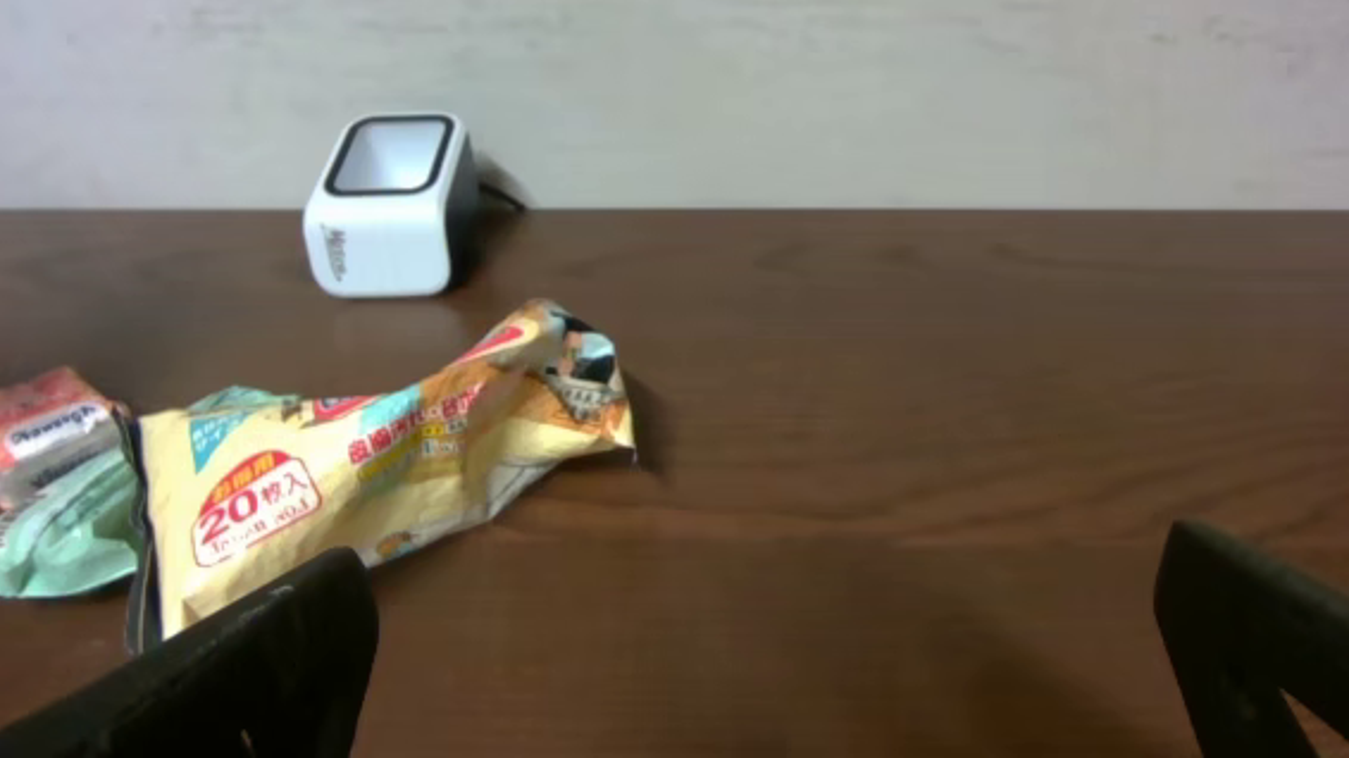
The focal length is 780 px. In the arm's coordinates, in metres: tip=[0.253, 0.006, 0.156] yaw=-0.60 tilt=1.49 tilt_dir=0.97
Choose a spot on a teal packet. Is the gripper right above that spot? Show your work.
Teal packet: pixel (67, 542)
Where the gripper would land: below the picture
Gap right in the picture ≈ -0.258 m
Gap up in the picture ≈ 0.146 m
Picture right, in the arm's axes = (cos(yaw), sin(yaw)) = (cos(-0.60), sin(-0.60)) = (0.825, -0.565)
Picture up, in the arm's axes = (-sin(yaw), cos(yaw)) = (0.565, 0.825)
Move = gap right × picture right + gap up × picture up = -0.258 × (0.825, -0.565) + 0.146 × (0.565, 0.825) = (-0.130, 0.266) m
New position = tip + move = (0.253, 0.006) + (-0.130, 0.266) = (0.123, 0.272) m
Distance to move = √((-0.130)² + 0.266²) = 0.296 m
Lined up (within 0.02 m)? 0.296 ≥ 0.02, so no
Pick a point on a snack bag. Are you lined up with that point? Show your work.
Snack bag: pixel (284, 475)
Where the gripper would land: below the picture
Gap right in the picture ≈ -0.155 m
Gap up in the picture ≈ 0.130 m
Picture right, in the arm's axes = (cos(yaw), sin(yaw)) = (cos(-0.60), sin(-0.60)) = (0.825, -0.565)
Picture up, in the arm's axes = (-sin(yaw), cos(yaw)) = (0.565, 0.825)
Move = gap right × picture right + gap up × picture up = -0.155 × (0.825, -0.565) + 0.130 × (0.565, 0.825) = (-0.054, 0.195) m
New position = tip + move = (0.253, 0.006) + (-0.054, 0.195) = (0.199, 0.201) m
Distance to move = √((-0.054)² + 0.195²) = 0.202 m
Lined up (within 0.02 m)? 0.202 ≥ 0.02, so no
